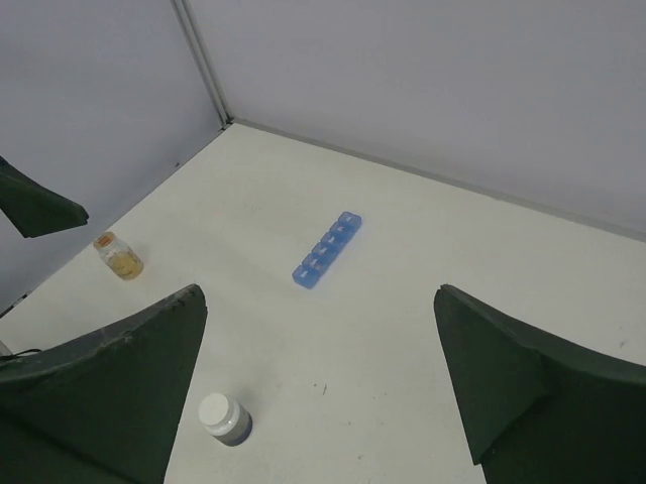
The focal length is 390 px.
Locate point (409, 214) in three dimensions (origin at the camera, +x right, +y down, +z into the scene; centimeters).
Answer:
(16.0, -5.8, 74.1)

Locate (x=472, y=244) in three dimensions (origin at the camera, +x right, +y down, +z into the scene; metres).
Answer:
(0.255, -0.001, 0.674)

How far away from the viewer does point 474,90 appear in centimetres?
64.4

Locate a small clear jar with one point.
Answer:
(117, 255)

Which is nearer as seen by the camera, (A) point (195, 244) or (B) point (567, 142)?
(B) point (567, 142)

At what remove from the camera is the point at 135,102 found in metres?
0.896

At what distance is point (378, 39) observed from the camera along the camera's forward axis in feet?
2.235

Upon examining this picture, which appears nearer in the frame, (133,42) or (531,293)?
(531,293)

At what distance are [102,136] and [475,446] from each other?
96.7cm

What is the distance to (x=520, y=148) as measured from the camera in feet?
2.199

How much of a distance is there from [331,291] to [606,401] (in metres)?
0.604

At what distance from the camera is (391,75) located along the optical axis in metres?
0.715

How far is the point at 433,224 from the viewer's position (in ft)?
2.346

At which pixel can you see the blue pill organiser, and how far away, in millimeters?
[328, 251], 695 millimeters

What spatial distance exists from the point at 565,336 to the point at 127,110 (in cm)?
96.2

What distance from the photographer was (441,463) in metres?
0.477

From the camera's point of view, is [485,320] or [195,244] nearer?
[485,320]

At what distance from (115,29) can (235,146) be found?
0.339 m

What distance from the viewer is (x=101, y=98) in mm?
831
